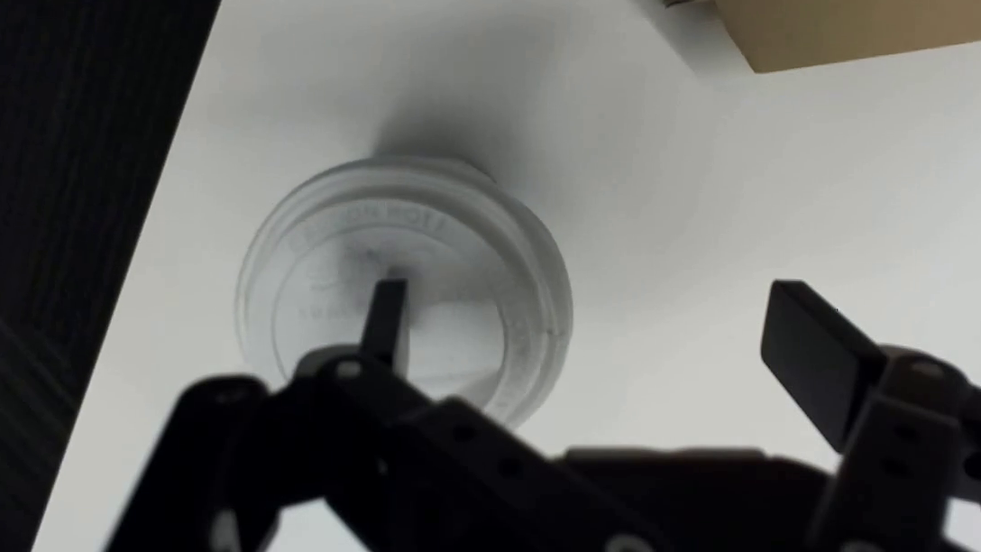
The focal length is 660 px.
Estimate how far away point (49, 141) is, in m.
1.06
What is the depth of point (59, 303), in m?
1.13
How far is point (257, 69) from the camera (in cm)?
28.1
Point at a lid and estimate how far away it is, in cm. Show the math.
Pixel: (463, 290)
Edge pixels: (247, 249), (571, 311)
Apparent size = sqrt((571 - 247)^2 + (311 - 249)^2) = 330 px
True size ≈ 8.9 cm
Depth = focal length * true size / apparent size = 660 * 8.9 / 330 = 17.8 cm
